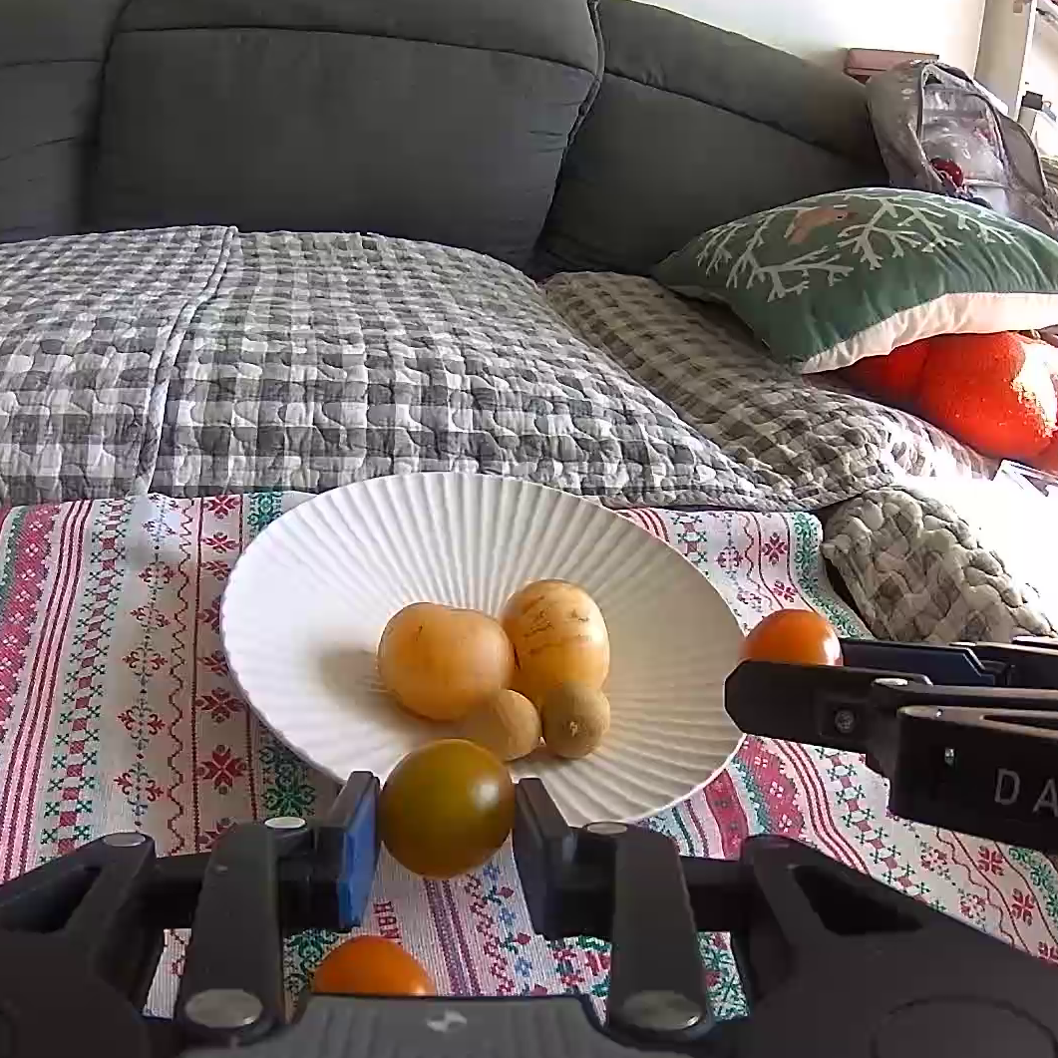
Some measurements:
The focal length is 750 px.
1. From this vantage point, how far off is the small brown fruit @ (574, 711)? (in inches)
Estimated at 10.0 in.
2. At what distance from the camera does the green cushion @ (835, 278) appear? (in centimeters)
Approximately 48.6 cm.
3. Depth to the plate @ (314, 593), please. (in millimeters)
Looks like 306 mm.
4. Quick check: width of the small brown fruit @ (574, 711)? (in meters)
roughly 0.024 m
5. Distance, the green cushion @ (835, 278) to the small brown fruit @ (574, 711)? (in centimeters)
Looks like 46.6 cm.
